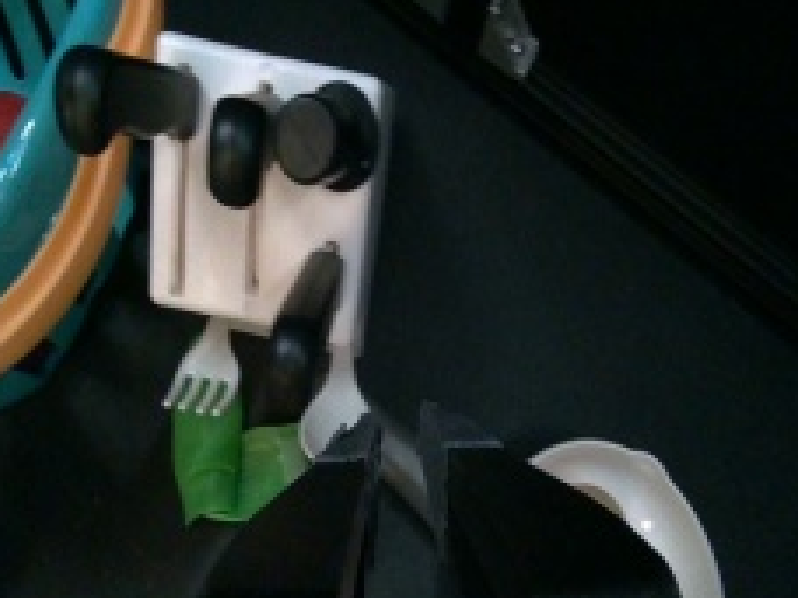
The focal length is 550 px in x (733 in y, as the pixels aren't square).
Edge to edge, how wide is the white fork at [208, 379]? Reply in plain English.
I'd estimate 30 millimeters.

